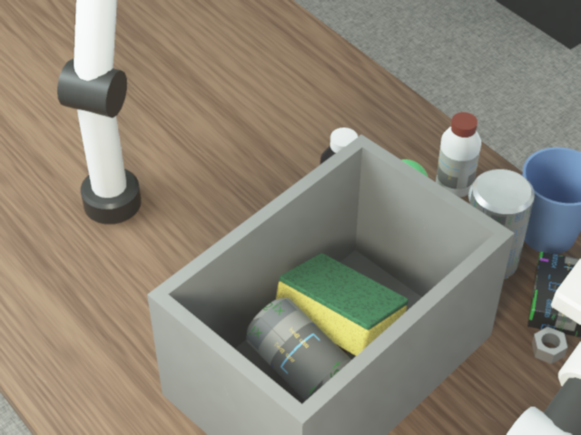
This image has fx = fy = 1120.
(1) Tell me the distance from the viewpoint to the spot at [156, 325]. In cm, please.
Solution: approx. 107.2 centimeters
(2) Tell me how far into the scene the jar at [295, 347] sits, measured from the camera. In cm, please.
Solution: approx. 107.6 centimeters
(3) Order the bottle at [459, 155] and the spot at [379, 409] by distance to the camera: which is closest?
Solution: the spot at [379, 409]
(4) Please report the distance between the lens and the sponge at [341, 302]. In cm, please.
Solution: approx. 111.5 centimeters
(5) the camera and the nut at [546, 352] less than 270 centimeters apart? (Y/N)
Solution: Y
